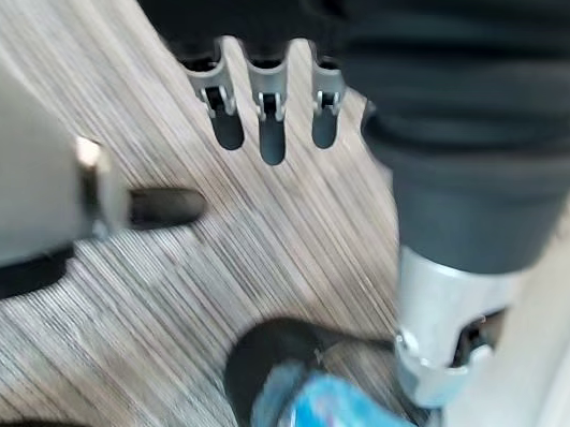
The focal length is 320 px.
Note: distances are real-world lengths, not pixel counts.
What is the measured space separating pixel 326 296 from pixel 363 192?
20.8 cm

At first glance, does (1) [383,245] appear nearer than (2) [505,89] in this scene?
No

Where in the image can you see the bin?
(276, 361)

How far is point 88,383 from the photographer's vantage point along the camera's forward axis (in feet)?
1.482

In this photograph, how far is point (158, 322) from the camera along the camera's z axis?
0.479 meters

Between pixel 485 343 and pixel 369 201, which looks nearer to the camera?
pixel 485 343

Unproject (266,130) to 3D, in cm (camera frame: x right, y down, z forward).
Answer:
(-0.9, -4.4, 17.2)

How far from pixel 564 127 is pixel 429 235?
26 millimetres

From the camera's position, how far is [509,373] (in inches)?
15.56

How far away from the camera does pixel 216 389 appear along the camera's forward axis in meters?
0.501

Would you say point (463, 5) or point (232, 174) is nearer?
point (463, 5)

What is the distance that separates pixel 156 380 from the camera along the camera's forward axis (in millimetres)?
475

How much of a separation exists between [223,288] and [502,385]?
15.73 inches

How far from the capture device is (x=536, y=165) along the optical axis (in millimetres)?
46

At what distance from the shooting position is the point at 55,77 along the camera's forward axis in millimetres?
453

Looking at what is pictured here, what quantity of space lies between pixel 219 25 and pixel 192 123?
0.473 metres

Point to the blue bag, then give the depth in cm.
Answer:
(352,423), 24.6 cm

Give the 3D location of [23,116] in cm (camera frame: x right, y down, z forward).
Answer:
(-8.7, -3.2, 11.5)

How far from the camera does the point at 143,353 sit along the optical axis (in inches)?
18.57
